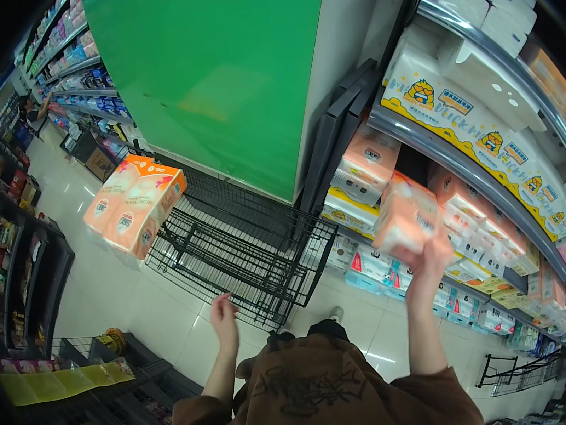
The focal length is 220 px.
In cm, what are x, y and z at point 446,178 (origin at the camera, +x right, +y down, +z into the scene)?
(52.3, -12.2, 55.1)

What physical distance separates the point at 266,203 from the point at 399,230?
1.965 feet

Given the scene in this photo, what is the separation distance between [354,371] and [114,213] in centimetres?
75.7

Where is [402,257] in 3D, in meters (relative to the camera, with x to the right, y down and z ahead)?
(0.223, 0.082, 0.354)

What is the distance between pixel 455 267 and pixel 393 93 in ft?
2.872

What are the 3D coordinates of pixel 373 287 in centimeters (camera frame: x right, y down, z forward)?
(58.6, 48.4, 126.9)

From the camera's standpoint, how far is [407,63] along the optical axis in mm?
292

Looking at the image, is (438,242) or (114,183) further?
(114,183)

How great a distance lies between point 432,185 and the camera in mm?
637

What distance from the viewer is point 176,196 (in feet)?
2.271

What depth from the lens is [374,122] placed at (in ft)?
1.400

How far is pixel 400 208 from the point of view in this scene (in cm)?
39.1

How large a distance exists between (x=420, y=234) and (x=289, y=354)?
39.2cm

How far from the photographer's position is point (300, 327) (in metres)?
1.361

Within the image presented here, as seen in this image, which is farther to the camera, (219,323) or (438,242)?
(219,323)

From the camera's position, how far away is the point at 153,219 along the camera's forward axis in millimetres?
583

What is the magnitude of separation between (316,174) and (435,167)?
0.466 metres

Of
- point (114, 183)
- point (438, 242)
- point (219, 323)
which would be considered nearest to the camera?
point (438, 242)

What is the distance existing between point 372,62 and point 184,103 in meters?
0.853

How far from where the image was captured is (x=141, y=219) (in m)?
0.536

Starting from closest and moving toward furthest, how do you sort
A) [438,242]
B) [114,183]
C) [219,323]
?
[438,242] < [219,323] < [114,183]

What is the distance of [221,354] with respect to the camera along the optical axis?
39.5 cm
